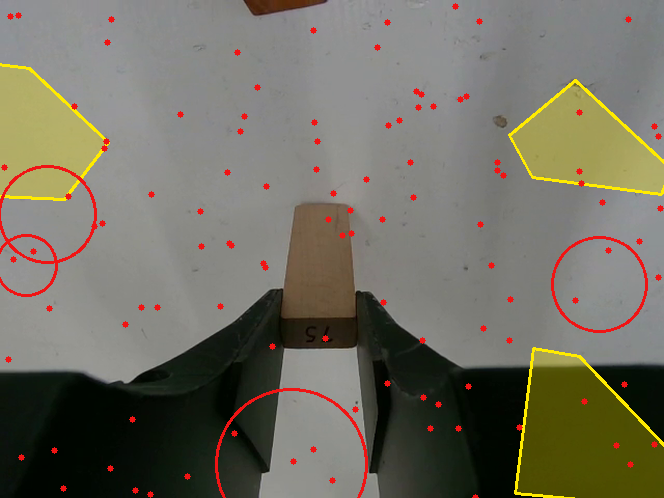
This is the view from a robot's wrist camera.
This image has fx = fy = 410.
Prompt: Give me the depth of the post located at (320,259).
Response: 15.5 centimeters

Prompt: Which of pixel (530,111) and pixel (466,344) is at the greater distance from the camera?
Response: Pixel (466,344)

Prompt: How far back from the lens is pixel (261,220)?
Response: 20.2 centimeters

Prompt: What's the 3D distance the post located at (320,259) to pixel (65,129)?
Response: 14.4 centimeters

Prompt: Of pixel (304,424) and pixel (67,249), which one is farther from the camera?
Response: Pixel (304,424)

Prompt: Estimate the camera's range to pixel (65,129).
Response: 19.4 centimeters

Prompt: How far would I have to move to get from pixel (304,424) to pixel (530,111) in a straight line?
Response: 25.7 centimeters

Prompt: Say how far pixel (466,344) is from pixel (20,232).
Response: 27.1 centimeters

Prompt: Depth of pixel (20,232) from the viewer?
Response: 24.3 centimeters

